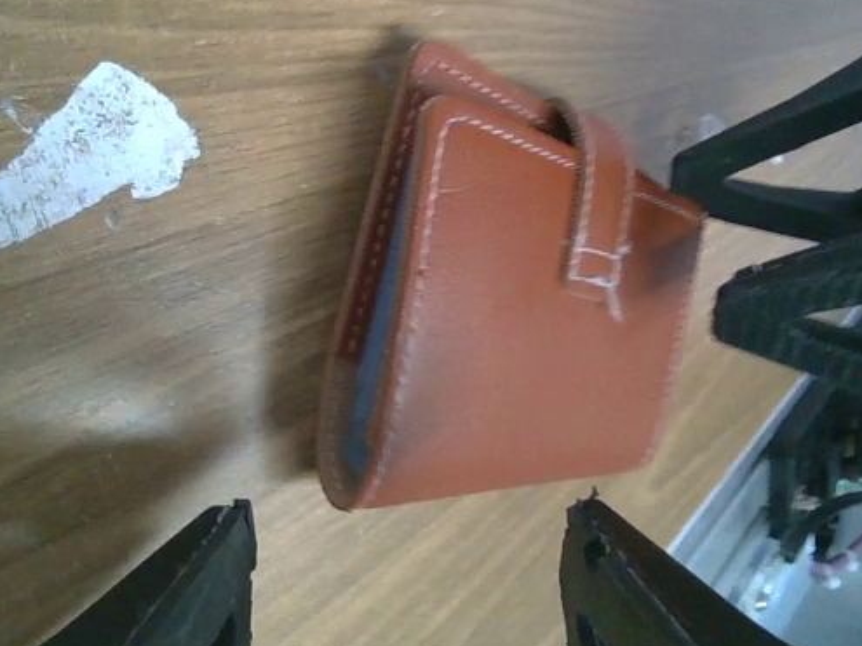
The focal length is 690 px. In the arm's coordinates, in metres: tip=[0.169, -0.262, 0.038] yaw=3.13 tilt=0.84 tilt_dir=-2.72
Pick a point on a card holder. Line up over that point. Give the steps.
Card holder: pixel (502, 356)
Going straight down, the gripper lands at: (277, 487)
Error right in the picture ≈ 0.038 m
Error up in the picture ≈ 0.019 m
Picture right, in the arm's axes = (cos(yaw), sin(yaw)) = (cos(3.13), sin(3.13)) = (-1.000, 0.012)
Picture up, in the arm's axes = (-sin(yaw), cos(yaw)) = (-0.012, -1.000)
Move = error right × picture right + error up × picture up = 0.038 × (-1.000, 0.012) + 0.019 × (-0.012, -1.000) = (-0.038, -0.019) m
New position = tip + move = (0.169, -0.262) + (-0.038, -0.019) = (0.131, -0.281) m
Distance to move = √((-0.038)² + (-0.019)²) = 0.042 m
Lined up before moving (within 0.02 m)? 0.042 ≥ 0.02, so no
